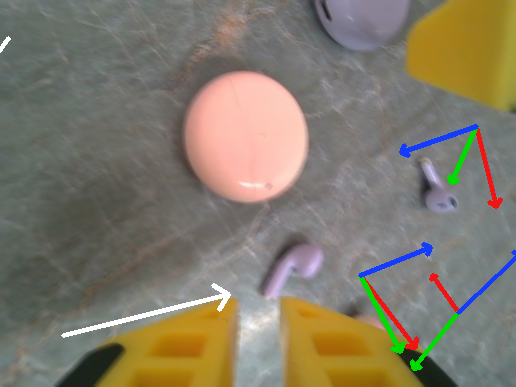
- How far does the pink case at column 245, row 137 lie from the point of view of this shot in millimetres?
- 112 mm.
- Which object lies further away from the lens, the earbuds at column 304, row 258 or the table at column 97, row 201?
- The earbuds.
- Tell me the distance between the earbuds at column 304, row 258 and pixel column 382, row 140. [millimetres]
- 81 mm.
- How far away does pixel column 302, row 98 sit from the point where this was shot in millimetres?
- 148 mm.
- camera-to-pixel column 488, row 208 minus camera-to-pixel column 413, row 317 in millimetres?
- 32 mm.
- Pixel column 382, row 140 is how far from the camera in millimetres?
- 172 mm.
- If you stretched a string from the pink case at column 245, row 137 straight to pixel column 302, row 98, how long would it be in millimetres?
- 50 mm.
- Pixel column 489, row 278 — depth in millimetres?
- 223 mm.
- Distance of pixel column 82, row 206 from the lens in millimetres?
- 109 mm.
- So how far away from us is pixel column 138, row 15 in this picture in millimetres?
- 115 mm.
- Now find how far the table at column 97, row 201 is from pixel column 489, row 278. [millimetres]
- 255 mm.
